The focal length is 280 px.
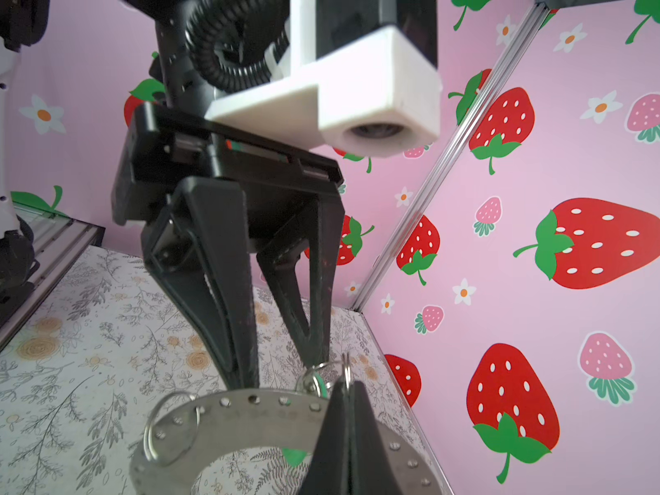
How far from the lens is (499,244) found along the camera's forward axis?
2.029 feet

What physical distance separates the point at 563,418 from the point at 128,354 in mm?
719

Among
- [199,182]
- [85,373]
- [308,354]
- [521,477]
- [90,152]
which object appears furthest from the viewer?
[90,152]

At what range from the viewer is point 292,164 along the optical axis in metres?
0.14

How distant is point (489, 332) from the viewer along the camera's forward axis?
0.59m

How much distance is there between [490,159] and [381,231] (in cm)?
35.6

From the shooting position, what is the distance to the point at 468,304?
645 mm

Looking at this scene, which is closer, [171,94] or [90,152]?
[171,94]

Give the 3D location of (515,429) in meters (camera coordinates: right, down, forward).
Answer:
(0.347, 0.318, 0.499)

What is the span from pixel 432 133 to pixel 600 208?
0.61m

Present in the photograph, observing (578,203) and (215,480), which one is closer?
(215,480)

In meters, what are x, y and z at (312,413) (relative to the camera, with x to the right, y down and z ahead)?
(-0.006, 0.054, 0.099)

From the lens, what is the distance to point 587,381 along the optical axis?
1.412 feet

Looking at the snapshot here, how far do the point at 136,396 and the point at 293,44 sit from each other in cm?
49.6

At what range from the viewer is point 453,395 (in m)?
0.62

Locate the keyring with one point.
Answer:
(310, 383)

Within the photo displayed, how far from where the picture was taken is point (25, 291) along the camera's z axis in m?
0.46

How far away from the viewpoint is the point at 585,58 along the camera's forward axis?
21.94 inches
